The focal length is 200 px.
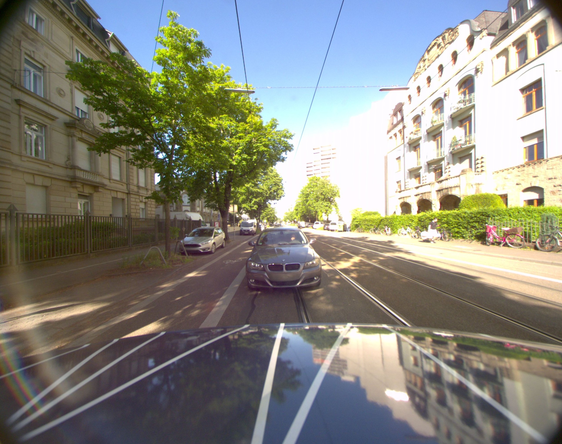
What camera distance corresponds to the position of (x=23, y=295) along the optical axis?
194 inches

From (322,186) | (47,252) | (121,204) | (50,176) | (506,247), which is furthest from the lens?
(322,186)

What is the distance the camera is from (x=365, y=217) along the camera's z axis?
26321mm

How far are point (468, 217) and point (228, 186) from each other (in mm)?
16292

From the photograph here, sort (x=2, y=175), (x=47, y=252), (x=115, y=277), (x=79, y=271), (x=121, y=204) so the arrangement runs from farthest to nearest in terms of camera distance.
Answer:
1. (x=121, y=204)
2. (x=2, y=175)
3. (x=47, y=252)
4. (x=79, y=271)
5. (x=115, y=277)

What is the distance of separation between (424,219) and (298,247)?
14.0 m

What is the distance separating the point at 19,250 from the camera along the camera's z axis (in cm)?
694

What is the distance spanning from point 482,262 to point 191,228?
816 inches

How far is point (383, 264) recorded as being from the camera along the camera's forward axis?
772cm

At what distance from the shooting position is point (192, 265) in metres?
8.34

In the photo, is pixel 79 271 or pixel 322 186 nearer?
pixel 79 271

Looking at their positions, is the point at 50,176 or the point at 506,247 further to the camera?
the point at 50,176

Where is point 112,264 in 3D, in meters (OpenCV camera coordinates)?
(-7.12, 1.80, 8.46)

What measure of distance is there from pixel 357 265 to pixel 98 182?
19.9 metres

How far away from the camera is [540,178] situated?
1302 centimetres

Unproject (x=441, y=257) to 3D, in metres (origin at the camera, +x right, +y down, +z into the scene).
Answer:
(7.24, 1.60, 8.87)

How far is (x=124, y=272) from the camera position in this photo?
6.80 m

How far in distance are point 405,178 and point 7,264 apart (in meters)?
33.6

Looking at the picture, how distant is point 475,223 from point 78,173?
1029 inches

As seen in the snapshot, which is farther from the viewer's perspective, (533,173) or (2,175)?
(533,173)

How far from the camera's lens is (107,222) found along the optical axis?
10219mm

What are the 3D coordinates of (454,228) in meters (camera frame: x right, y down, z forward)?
(11.24, 0.43, 12.73)

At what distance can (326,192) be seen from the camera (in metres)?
43.4
